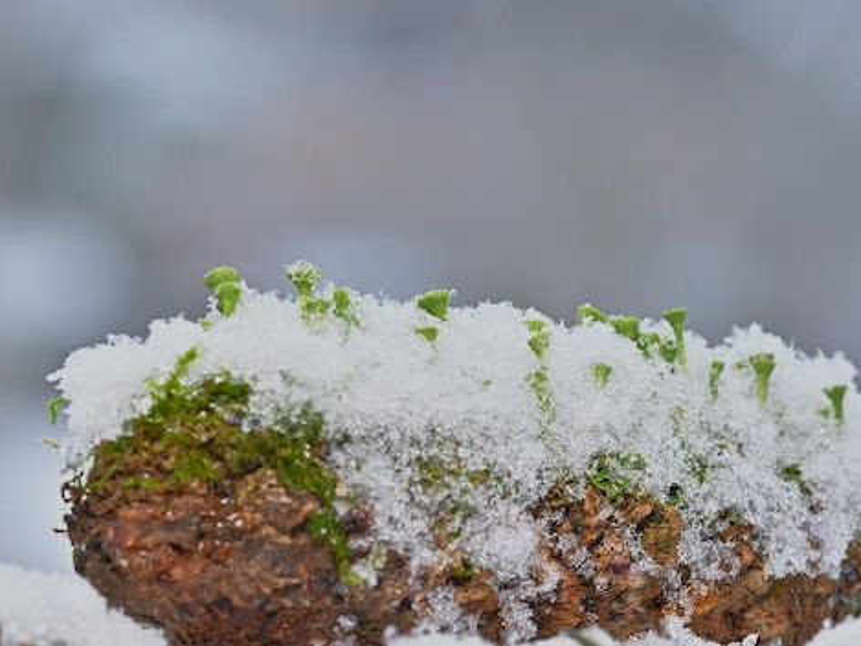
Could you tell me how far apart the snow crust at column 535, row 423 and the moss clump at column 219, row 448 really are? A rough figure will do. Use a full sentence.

The real-world distance between the snow crust at column 535, row 423 and the moss clump at column 219, row 448 is approximately 0.05 metres.

